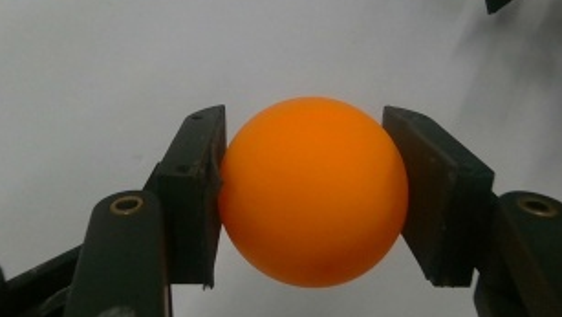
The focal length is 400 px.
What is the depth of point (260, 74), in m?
0.22
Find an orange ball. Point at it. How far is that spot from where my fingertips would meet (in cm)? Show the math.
Where the fingertips would meet: pixel (299, 156), depth ≈ 11.2 cm
Orange ball: pixel (313, 202), depth ≈ 8.0 cm
Forward = object depth - fingertip depth = 8.0 - 11.2 = -3.2 cm
Right of the fingertips ≈ 0.0 cm
Down from the fingertips ≈ 0.7 cm
Total distance = √(forward² + right² + down²) = √((-3.2)² + 0.0² + 0.7²) = 3.3 cm
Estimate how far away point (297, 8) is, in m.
0.24
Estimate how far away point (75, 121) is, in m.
0.19
